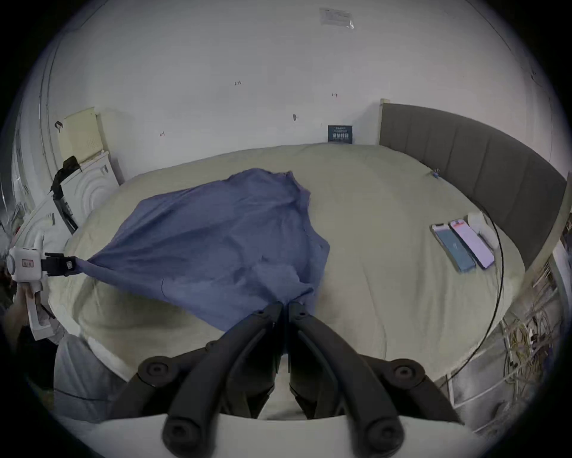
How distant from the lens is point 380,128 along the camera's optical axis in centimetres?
90.5

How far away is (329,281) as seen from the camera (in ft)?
0.824

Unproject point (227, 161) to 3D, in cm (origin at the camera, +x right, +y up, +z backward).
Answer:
(-31.0, 36.1, -82.1)

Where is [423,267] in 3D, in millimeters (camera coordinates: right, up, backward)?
(249, -68, -236)

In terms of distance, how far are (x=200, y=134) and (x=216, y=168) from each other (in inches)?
20.05

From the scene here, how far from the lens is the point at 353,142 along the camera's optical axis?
1.055 metres

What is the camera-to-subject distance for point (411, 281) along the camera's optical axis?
0.733 ft

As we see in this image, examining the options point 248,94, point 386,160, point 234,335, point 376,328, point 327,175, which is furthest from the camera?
point 248,94

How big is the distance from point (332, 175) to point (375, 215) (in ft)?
0.782

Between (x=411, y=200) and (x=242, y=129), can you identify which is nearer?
(x=411, y=200)

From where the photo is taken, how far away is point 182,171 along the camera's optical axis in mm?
820

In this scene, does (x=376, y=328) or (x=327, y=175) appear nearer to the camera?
(x=376, y=328)

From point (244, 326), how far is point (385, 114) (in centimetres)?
126.0

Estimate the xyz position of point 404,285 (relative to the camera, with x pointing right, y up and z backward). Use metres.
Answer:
(0.191, -0.090, -0.222)

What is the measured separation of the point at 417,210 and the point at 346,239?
0.239 m

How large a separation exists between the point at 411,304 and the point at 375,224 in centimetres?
18.6

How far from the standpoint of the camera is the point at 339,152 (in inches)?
29.92

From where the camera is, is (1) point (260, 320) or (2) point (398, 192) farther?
(2) point (398, 192)

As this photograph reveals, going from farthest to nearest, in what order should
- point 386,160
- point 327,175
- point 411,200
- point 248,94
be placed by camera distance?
point 248,94
point 386,160
point 327,175
point 411,200

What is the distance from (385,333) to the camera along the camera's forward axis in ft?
0.573

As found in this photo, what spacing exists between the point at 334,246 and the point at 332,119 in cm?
103.3

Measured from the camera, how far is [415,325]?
0.559 feet

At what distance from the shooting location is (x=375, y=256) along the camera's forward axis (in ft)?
0.903
